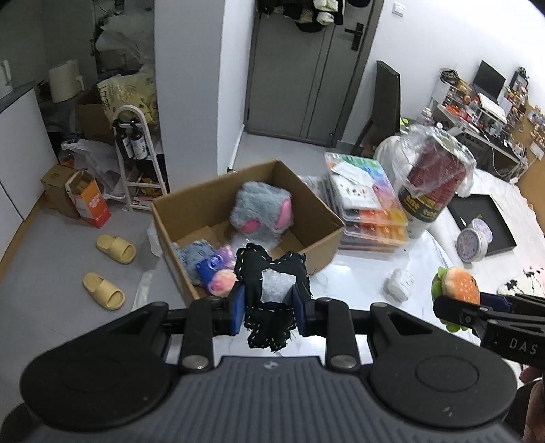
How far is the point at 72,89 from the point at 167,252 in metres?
1.654

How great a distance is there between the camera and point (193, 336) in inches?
2.82

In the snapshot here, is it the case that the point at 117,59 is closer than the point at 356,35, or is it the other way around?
the point at 356,35

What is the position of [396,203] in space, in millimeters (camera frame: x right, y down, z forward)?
(235, -45, 427)

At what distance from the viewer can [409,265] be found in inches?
16.36

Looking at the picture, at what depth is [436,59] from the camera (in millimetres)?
1231

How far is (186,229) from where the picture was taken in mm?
366

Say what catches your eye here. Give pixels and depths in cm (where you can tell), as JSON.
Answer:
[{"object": "cardboard box", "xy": [307, 245]}, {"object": "bluish plush", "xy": [190, 256], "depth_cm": 33.1}, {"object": "tissue pack", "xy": [212, 264], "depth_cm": 30.7}, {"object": "round tin", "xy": [475, 239], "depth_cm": 73.3}, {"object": "black tray", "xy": [496, 214]}]

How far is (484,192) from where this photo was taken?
1129 millimetres

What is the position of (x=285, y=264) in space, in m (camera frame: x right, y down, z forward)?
(0.010, 0.025, 0.168)

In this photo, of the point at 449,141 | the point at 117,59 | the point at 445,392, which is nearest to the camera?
the point at 445,392

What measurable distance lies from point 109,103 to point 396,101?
1480 millimetres

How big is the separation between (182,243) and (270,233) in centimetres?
13.6

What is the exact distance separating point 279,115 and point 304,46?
1.898 feet

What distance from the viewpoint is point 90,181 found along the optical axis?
1.027 metres

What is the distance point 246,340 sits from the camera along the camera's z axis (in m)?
0.300

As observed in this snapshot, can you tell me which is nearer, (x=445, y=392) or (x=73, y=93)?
(x=445, y=392)

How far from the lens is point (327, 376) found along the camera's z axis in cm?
5.3
